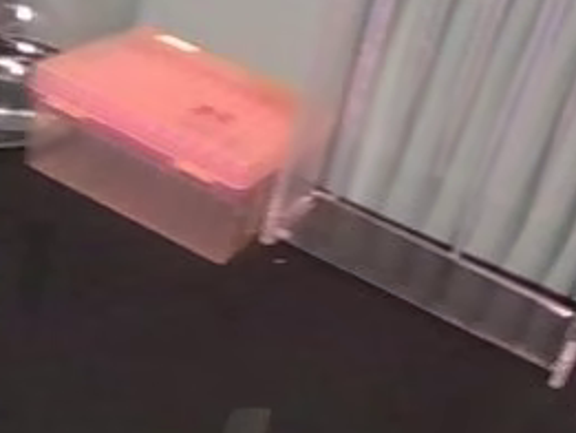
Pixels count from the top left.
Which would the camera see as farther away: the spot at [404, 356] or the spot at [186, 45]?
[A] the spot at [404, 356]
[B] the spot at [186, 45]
[B] the spot at [186, 45]
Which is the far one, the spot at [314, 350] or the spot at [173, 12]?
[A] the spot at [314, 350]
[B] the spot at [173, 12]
[B] the spot at [173, 12]
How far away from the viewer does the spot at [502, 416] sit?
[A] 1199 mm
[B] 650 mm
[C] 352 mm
[C] 352 mm
